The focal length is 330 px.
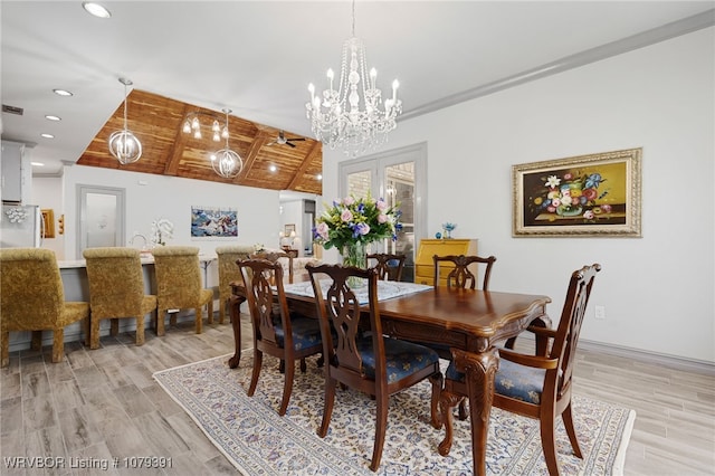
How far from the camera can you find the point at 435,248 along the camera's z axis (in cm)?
387

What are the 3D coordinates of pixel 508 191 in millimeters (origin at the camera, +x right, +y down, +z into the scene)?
(1665, -510, 3670)

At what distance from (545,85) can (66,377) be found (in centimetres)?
513

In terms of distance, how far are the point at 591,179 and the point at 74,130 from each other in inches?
264

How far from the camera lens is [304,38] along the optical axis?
290 centimetres

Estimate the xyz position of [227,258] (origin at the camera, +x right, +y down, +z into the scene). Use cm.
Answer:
(-169, 27, 433)

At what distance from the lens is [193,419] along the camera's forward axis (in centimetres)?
207

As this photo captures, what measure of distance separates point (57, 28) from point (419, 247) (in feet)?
12.9

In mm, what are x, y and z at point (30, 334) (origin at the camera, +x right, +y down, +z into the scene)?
(-3350, 991, 3420)

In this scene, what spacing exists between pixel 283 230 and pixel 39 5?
1004 cm

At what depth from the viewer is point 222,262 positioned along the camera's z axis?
171 inches

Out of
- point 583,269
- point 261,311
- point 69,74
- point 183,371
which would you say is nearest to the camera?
point 583,269

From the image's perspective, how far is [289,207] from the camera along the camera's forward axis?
12.2 meters

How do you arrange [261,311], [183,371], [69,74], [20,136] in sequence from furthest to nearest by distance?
[20,136], [69,74], [183,371], [261,311]

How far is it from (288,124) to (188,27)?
2.44 meters

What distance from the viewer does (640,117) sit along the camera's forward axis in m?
2.92

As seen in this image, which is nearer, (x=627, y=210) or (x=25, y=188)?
(x=627, y=210)

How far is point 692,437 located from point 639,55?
2983 mm

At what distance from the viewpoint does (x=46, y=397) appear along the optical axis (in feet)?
7.73

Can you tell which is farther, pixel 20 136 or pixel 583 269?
pixel 20 136

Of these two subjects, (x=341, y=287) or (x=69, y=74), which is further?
(x=69, y=74)

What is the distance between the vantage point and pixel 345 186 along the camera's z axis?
17.8 feet

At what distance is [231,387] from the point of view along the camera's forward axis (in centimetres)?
251
